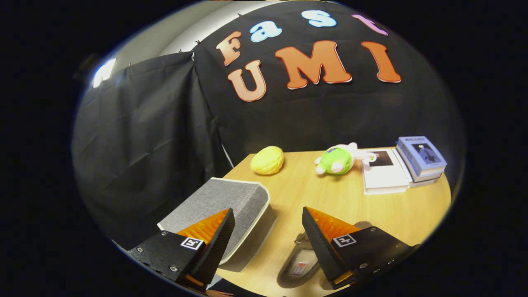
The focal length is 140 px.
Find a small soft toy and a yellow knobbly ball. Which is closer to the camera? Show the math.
Small soft toy: at (334, 163), depth ~ 40.7 cm
Yellow knobbly ball: at (268, 159), depth ~ 59.5 cm
Compare the depths: 40.7 < 59.5
Closer to the camera: small soft toy
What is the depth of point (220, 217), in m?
0.12
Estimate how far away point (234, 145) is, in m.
1.07
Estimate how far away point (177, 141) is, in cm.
80.5
